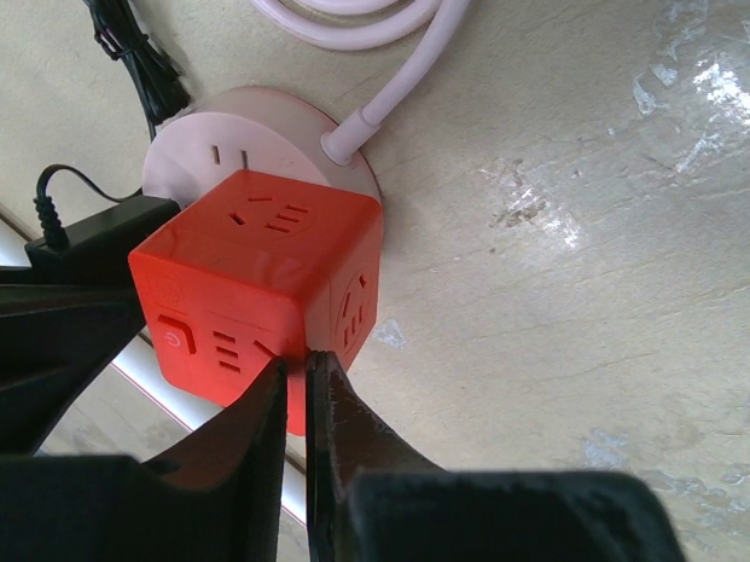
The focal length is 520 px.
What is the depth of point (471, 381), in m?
0.243
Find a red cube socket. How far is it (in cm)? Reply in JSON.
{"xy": [256, 271], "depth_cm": 13.9}
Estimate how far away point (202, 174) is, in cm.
19.9
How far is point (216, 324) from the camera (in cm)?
15.0
